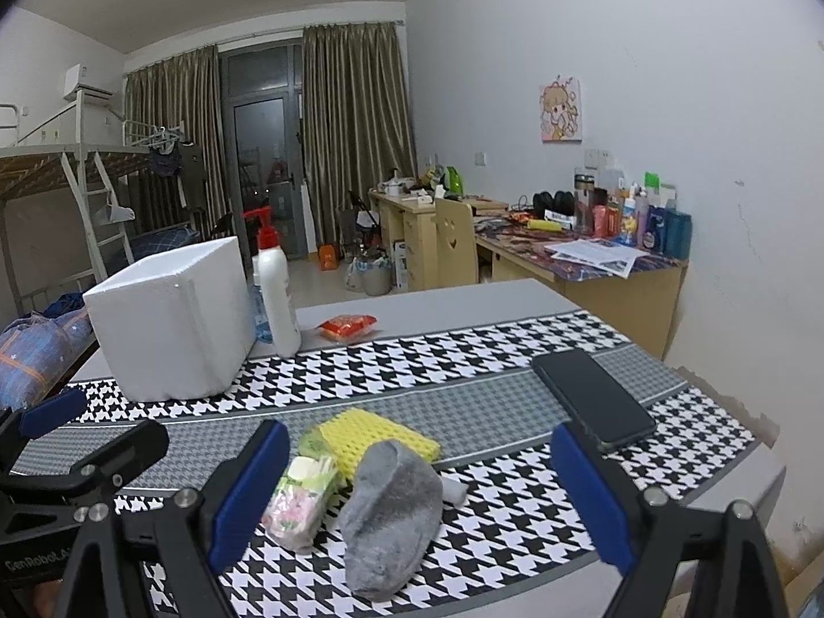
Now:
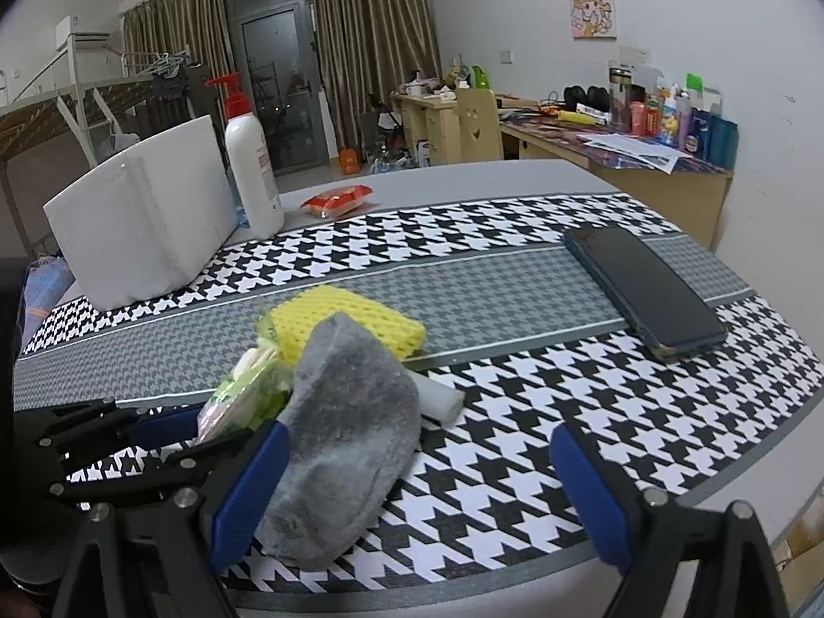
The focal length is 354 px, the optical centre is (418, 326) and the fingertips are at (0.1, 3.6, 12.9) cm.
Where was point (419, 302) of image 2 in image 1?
[427, 422]
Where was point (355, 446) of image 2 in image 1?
[406, 520]
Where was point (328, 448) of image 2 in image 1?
[389, 523]
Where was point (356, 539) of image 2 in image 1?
[408, 579]
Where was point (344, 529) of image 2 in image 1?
[403, 571]
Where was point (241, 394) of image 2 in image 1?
[321, 494]
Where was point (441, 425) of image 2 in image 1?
[453, 506]
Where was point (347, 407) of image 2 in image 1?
[404, 497]
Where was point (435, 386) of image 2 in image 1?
[449, 481]
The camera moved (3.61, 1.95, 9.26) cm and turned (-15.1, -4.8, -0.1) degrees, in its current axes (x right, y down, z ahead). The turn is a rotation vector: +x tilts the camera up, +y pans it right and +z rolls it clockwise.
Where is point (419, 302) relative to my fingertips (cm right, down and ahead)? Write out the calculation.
Same point in image 1: (427, 422)
Lens distortion: small
Corrected for the turn = (427, 422) rotated by (15.1, 4.8, 0.1) degrees = (456, 327)
Shift in x = 456 - 419 = 37 px
Pixels from centre = 456 - 418 = 38 px
Depth = (focal length * move right - pixels from centre * move ahead) / shift = (354 * 3.61 - 38 * 9.26) / 37 = (1277.94 - 351.88) / 37 = 926.06 / 37 = 25.0 cm
Right of the camera = (x - centre x) * depth / focal length = (419 - 418) * 25.0 / 354 = 0.1 cm
Down from the camera = (y - centre y) * depth / focal length = (302 - 326) * 25.0 / 354 = -1.7 cm
Offset = (right, down, depth) - fingertips = (0.1, -1.7, 25.0) - (0.1, 3.6, 12.9) = (0.0, -5.3, 12.1) cm
If I closed now, would that point be between the fingertips? no
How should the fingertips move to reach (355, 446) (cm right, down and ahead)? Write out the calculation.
Same point in image 1: (406, 520)
Lens distortion: significant, but it mostly cancels in the depth
Corrected for the turn = (406, 520) rotated by (15.1, 4.8, 0.1) degrees = (435, 412)
Shift in x = 435 - 355 = 80 px
Pixels from centre = 435 - 418 = 17 px
Depth = (focal length * move right - pixels from centre * move ahead) / shift = (354 * 3.61 - 17 * 9.26) / 80 = (1277.94 - 157.42) / 80 = 1120.52 / 80 = 14.0 cm
Right of the camera: about -2.6 cm
Down from the camera: about 5.0 cm
Offset = (right, down, depth) - fingertips = (-2.6, 5.0, 14.0) - (0.1, 3.6, 12.9) = (-2.7, 1.4, 1.1) cm
If I closed now, would that point be between the fingertips? maybe
